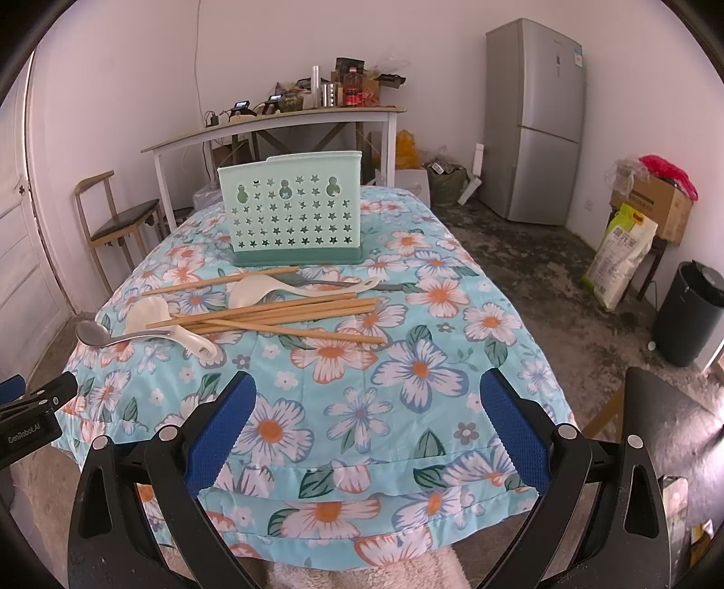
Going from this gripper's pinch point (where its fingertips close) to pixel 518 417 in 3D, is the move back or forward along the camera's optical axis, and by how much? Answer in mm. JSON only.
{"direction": "back", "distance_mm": 57}

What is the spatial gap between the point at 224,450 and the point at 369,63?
2.351m

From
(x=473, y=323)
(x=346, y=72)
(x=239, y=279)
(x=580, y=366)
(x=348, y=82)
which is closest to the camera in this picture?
(x=473, y=323)

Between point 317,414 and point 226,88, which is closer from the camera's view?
point 317,414

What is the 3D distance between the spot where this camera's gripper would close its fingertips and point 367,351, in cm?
10.4

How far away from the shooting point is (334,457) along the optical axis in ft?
0.523

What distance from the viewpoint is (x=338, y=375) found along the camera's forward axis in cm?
21.1

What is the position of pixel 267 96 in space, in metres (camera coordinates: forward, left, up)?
(1.704, 0.833, 1.627)

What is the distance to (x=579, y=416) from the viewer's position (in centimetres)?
63.6

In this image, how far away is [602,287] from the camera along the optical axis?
3.346 feet

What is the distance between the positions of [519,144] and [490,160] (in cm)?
40.3

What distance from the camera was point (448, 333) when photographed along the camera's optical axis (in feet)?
0.816

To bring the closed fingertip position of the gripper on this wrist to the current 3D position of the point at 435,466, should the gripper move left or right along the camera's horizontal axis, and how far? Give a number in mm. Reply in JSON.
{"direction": "right", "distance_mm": 42}

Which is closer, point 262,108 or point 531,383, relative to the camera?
point 531,383

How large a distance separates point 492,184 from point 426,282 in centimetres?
202.3

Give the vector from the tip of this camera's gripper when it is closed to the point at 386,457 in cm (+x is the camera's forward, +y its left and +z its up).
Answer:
(3.1, -0.9, -6.8)

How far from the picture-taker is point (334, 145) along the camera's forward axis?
1885mm

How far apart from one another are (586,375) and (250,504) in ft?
3.502

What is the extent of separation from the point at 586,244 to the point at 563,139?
820 mm

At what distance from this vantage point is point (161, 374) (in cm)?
19.6

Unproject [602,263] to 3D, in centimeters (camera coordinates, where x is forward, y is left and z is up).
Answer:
(102.2, -116.8, 17.4)

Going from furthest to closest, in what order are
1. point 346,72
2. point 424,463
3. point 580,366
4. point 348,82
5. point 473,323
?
point 346,72 → point 348,82 → point 580,366 → point 473,323 → point 424,463

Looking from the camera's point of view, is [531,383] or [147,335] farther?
[147,335]

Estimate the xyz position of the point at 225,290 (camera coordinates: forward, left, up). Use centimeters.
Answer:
(30.1, 17.3, 0.9)

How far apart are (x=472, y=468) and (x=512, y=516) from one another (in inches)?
2.15

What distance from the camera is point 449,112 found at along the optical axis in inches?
71.50

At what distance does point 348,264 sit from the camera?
1.169ft
